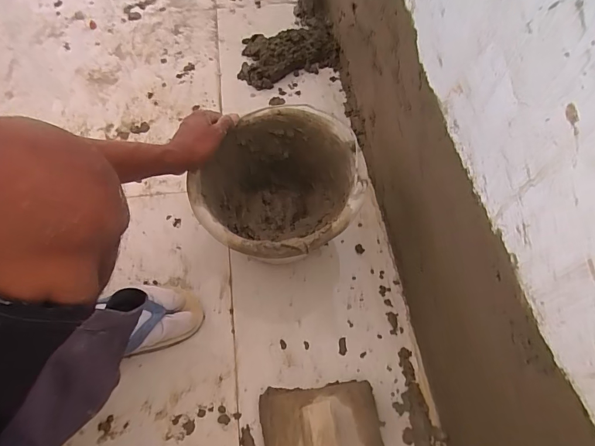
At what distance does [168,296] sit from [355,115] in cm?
52.4

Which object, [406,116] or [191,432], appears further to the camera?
[406,116]

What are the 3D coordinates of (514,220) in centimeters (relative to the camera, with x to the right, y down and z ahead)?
(20.9, -0.2, 39.4)

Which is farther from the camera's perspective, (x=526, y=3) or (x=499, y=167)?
(x=499, y=167)

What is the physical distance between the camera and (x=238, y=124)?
62.1 centimetres

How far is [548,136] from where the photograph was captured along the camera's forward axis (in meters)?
0.343

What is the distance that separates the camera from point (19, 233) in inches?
8.13

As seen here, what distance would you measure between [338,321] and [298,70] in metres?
0.586

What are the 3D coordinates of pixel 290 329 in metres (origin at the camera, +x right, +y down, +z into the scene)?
(-0.013, 0.169, 0.618)

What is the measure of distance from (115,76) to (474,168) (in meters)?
0.816

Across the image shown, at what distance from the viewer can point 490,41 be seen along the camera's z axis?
407mm

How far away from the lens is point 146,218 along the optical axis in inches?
27.81

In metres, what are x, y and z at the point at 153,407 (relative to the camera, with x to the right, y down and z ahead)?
(-0.208, 0.266, 0.551)

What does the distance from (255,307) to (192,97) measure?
0.518 meters

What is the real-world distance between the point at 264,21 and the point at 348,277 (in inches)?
27.23

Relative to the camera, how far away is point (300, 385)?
22.74 inches

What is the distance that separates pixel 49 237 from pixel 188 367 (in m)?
0.417

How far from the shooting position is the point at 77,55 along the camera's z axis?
93.2cm

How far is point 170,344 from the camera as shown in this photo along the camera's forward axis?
58.6 centimetres

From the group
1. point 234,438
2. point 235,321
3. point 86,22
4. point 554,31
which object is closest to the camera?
point 554,31

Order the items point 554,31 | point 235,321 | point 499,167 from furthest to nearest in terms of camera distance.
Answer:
point 235,321
point 499,167
point 554,31

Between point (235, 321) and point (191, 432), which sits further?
point (235, 321)

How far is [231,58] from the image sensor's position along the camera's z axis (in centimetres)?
94.9
